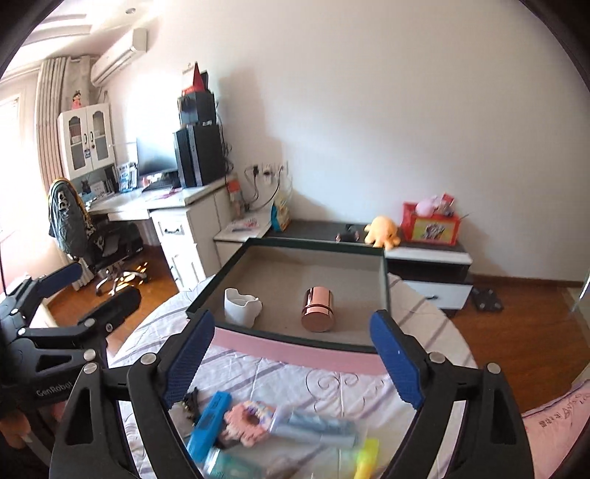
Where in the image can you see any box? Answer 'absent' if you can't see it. 295,349
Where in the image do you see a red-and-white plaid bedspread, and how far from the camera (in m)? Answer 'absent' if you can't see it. absent
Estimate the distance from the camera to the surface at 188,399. About 0.219 m from the camera.
